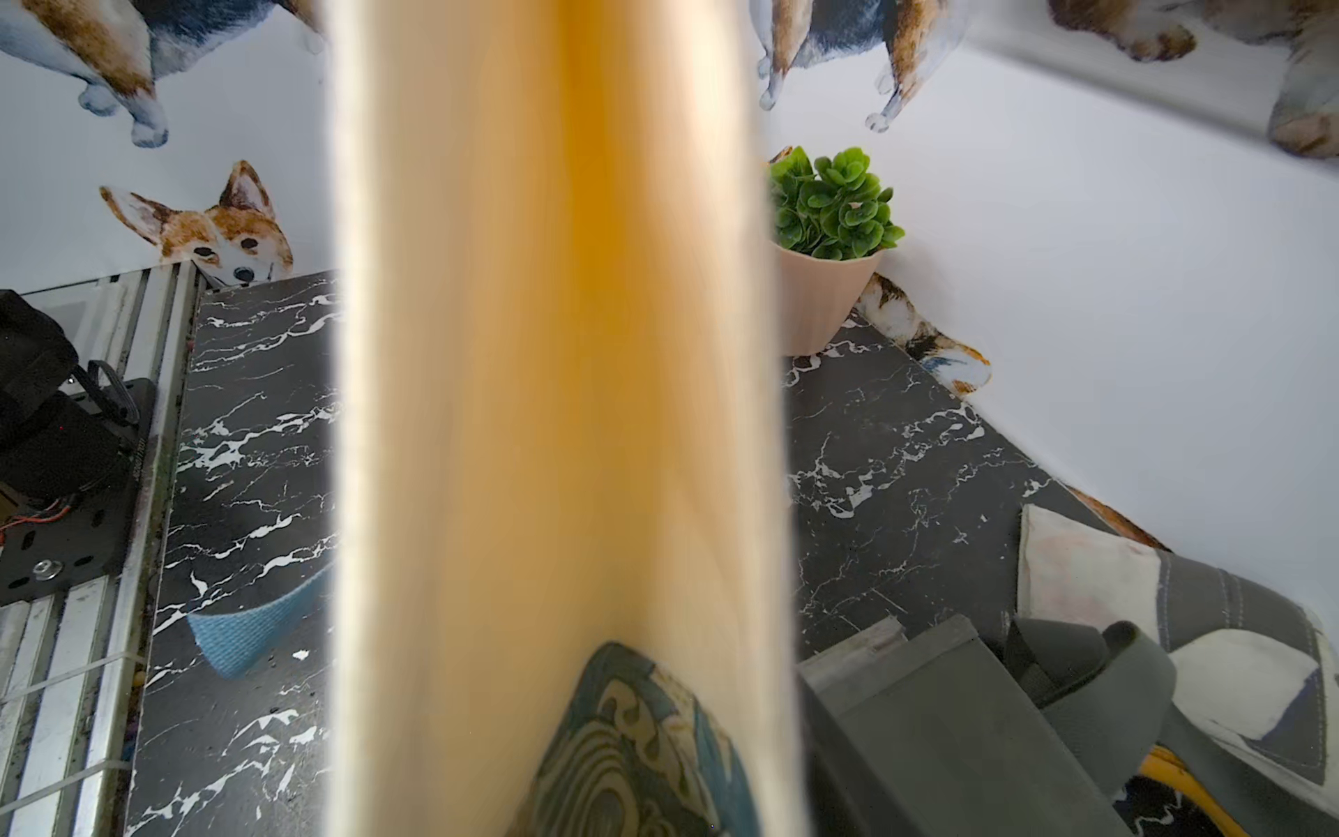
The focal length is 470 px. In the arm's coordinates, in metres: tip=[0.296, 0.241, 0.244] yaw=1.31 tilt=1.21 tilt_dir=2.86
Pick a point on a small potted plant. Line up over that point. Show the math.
Small potted plant: pixel (834, 228)
Where the gripper would land: (627, 815)
Error right in the image ≈ 0.166 m
Error up in the image ≈ 0.378 m
Image right, in the arm's axes = (cos(yaw), sin(yaw)) = (cos(1.31), sin(1.31)) = (0.258, 0.966)
Image up, in the arm's axes = (-sin(yaw), cos(yaw)) = (-0.966, 0.258)
Move = error right × image right + error up × image up = 0.166 × (0.258, 0.966) + 0.378 × (-0.966, 0.258) = (-0.322, 0.258) m
Target = tip + move = (0.296, 0.241) + (-0.322, 0.258) = (-0.026, 0.499) m
Distance to move = √((-0.322)² + 0.258²) = 0.413 m
Lined up already (within 0.02 m)? 0.413 ≥ 0.02, so no
